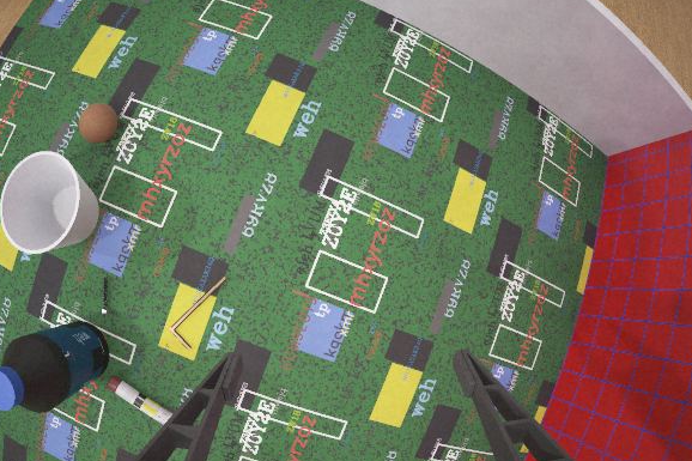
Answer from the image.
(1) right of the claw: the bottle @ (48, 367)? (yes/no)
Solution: no
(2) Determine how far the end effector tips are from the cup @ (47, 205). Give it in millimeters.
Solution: 372 millimeters in a straight line.
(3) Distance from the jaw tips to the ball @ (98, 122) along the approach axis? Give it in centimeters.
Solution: Approx. 22.3 centimeters.
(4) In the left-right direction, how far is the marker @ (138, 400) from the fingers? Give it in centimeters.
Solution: Roughly 20.3 centimeters left for the marker @ (138, 400).
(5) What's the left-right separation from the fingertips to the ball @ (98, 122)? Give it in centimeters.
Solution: Close to 23.7 centimeters left.
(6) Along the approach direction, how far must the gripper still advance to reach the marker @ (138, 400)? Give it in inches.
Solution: Estimated 5.7 inches.
